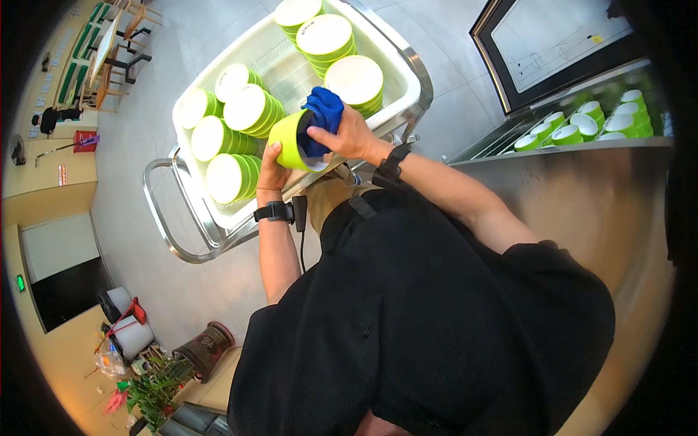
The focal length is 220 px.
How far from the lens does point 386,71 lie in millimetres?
409

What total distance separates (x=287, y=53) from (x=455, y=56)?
113.5 cm

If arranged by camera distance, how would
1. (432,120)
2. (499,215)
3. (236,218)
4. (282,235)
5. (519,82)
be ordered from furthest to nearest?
(432,120) → (519,82) → (236,218) → (282,235) → (499,215)

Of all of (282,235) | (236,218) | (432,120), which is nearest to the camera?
(282,235)

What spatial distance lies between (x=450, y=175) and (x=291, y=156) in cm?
23.8

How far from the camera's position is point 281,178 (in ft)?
1.307

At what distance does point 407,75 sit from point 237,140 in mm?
408

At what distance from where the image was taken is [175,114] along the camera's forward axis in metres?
0.445

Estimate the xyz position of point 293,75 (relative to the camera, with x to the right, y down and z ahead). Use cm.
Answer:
(-13.8, -38.4, 54.2)

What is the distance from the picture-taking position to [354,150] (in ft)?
1.148

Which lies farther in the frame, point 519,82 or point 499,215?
point 519,82

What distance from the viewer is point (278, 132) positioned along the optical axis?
1.070 ft

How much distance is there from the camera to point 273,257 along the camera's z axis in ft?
1.185

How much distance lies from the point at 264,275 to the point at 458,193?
0.335 m

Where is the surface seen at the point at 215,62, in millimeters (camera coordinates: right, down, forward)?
(-322, -376, 406)

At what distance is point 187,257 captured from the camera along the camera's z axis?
572 mm

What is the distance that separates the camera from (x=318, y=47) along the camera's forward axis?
341mm

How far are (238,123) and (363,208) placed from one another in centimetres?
31.4

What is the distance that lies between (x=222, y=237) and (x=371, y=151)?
0.552 meters

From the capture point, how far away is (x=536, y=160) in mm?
492

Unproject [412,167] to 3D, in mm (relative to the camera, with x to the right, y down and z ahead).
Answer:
(107, -66, 324)

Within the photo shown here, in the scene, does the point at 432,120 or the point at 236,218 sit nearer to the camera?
the point at 236,218
